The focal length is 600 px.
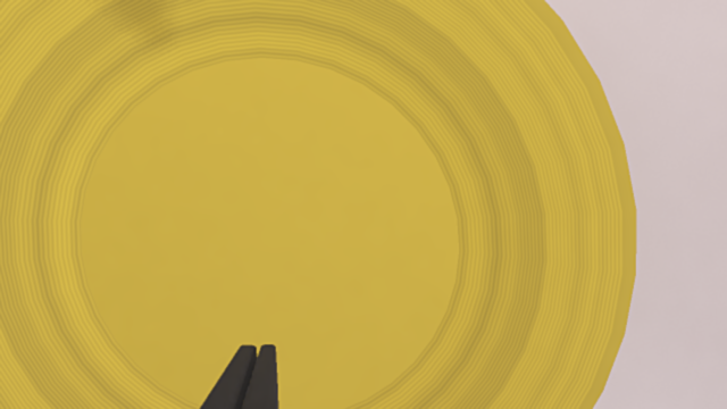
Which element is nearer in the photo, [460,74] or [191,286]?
[460,74]

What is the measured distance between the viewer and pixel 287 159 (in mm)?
154

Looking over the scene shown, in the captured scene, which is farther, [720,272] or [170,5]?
[720,272]

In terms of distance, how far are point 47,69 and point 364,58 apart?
0.07m

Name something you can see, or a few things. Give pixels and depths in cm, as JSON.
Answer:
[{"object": "plate", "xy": [308, 203], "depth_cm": 15.6}]

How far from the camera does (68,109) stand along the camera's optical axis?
14.6cm

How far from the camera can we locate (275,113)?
0.15 meters

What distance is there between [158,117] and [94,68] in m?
0.02

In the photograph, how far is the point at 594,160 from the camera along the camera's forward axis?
0.446 ft

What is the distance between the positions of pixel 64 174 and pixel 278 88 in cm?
5.9

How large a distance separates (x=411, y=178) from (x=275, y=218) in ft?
0.12

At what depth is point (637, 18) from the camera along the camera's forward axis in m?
0.15

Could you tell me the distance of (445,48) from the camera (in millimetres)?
139

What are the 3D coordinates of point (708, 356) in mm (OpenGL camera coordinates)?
(97, -43, -170)

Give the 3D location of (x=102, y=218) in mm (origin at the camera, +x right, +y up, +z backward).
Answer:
(-68, -4, -157)

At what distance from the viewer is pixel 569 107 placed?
134mm

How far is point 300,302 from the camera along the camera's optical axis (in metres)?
0.16
